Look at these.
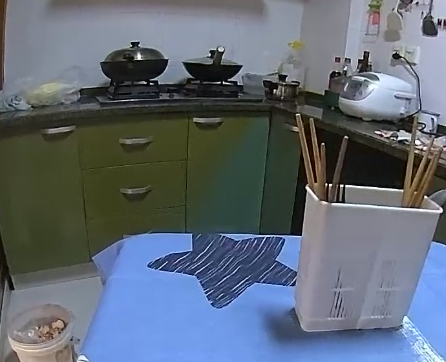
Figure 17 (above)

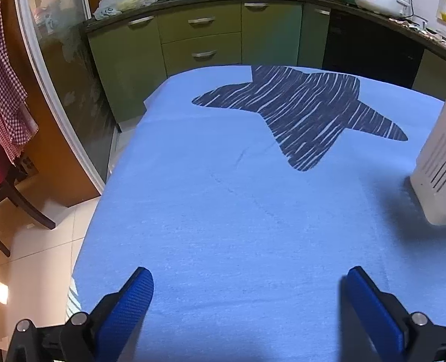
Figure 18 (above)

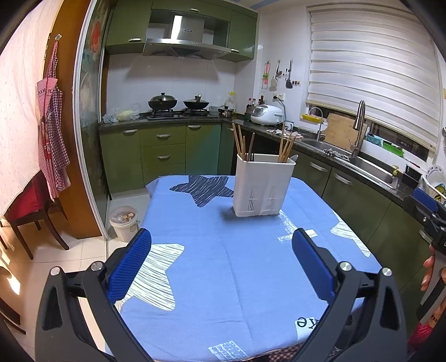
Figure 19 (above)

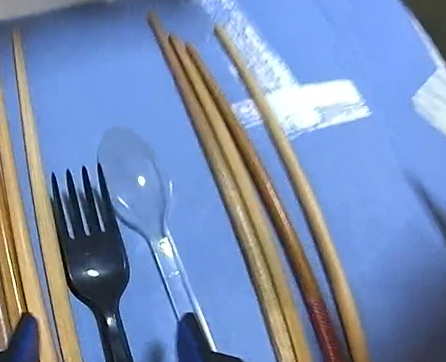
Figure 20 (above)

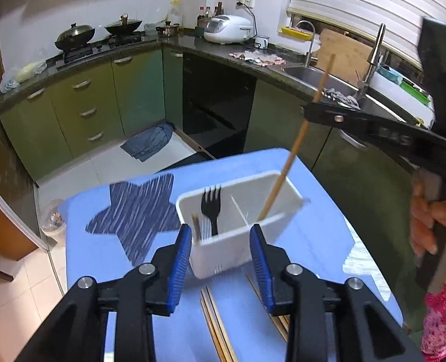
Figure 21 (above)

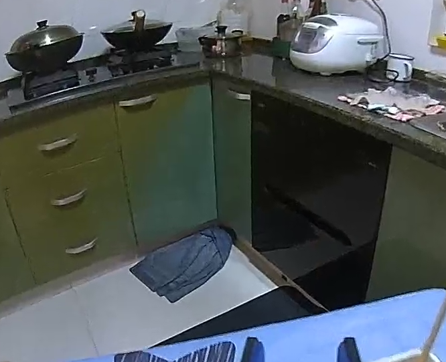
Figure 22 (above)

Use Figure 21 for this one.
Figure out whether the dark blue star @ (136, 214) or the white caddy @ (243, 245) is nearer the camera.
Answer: the white caddy
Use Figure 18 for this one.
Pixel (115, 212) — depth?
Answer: approximately 15 centimeters
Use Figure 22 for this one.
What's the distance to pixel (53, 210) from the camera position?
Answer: approximately 149 centimeters
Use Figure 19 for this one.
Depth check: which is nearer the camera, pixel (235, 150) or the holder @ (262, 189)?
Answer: the holder @ (262, 189)
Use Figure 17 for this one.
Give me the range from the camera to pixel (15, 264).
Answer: approximately 164 centimeters
